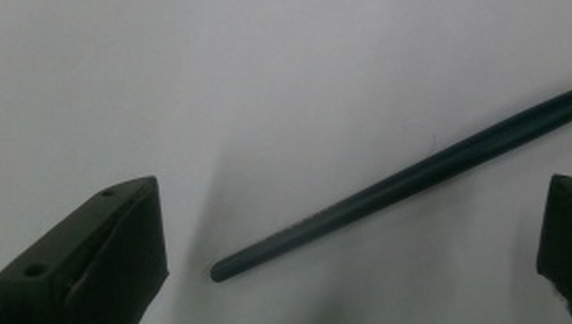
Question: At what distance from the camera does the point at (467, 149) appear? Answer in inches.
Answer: Roughly 4.7in from the viewpoint.

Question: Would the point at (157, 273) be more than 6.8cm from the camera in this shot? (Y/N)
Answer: Y

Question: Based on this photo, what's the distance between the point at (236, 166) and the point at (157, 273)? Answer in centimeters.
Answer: Looks like 4.1cm.

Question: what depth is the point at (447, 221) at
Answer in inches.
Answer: The depth is 4.8in.

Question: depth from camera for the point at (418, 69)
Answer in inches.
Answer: Its depth is about 5.0in.

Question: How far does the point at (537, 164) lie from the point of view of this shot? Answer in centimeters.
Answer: 12.2cm, roughly.

